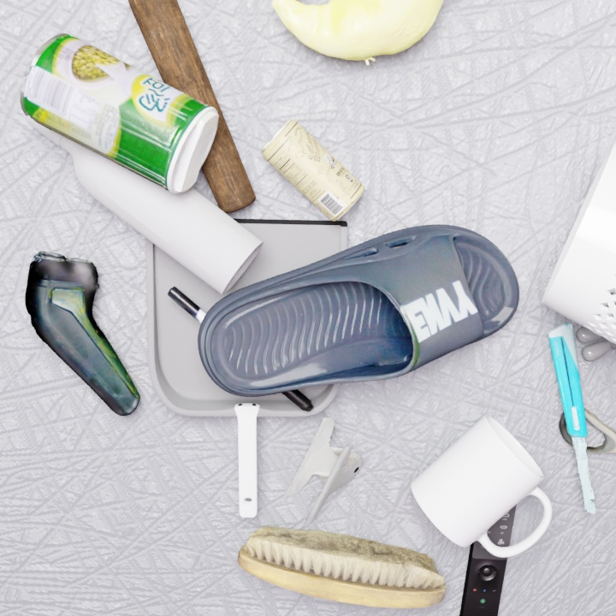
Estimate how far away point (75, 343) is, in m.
0.61
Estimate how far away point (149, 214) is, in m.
0.58
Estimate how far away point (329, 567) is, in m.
0.69
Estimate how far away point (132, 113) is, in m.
0.52
